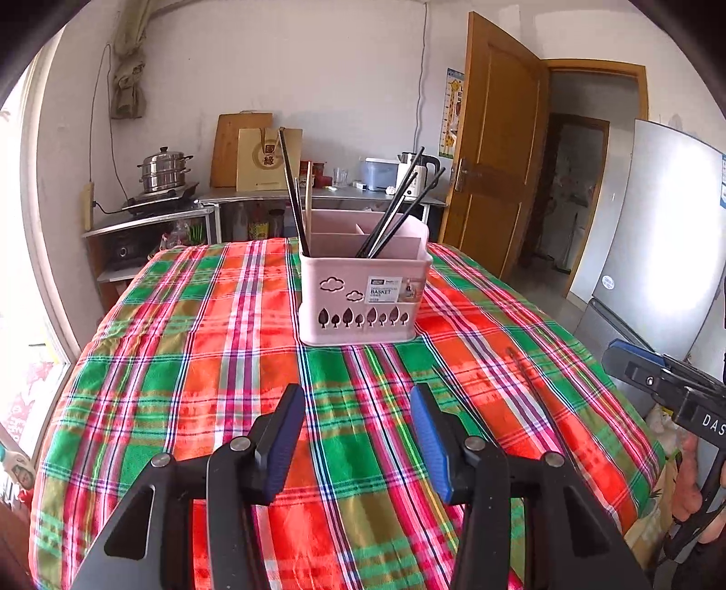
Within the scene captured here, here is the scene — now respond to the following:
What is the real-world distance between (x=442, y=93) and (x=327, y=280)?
1863mm

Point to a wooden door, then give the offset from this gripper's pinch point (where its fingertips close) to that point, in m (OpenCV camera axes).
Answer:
(495, 173), offset (0.783, -0.870, 1.185)

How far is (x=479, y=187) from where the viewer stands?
52.54 inches

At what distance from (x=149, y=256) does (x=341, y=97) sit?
1340mm

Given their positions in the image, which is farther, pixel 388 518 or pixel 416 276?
pixel 416 276

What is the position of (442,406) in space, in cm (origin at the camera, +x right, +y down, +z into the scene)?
(8.4, 9.0, 26.6)

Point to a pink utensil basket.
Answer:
(363, 295)

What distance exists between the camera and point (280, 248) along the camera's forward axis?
0.562 meters

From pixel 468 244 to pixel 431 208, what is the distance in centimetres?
36.6

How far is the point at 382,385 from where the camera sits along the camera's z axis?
11.06 inches

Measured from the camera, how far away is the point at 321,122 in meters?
1.299

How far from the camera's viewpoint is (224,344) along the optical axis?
30.1 centimetres

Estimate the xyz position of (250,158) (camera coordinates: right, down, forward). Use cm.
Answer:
(-51.0, -74.9, 108.2)

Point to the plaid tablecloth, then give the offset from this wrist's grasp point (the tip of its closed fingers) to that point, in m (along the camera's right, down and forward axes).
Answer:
(182, 386), offset (-0.183, 0.036, 0.109)

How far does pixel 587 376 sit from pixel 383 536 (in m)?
0.361

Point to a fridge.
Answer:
(658, 254)

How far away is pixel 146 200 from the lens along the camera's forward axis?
0.889 meters

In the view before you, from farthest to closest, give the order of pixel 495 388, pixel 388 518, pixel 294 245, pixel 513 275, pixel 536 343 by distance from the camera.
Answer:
pixel 513 275
pixel 294 245
pixel 536 343
pixel 495 388
pixel 388 518

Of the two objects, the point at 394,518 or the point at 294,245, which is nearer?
the point at 394,518

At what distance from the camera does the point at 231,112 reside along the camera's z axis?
1.112 m

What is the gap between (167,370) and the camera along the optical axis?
0.253 m
